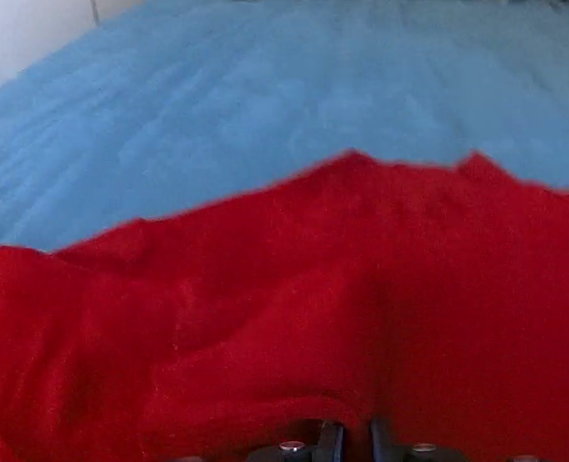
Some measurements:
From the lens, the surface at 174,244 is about 25.4 centimeters away.
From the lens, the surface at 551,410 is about 14.6 centimeters away.
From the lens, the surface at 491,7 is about 77.9 centimeters away.
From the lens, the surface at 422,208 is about 25.4 centimeters away.
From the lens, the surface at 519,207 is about 24.3 centimeters away.
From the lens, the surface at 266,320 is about 19.0 centimeters away.
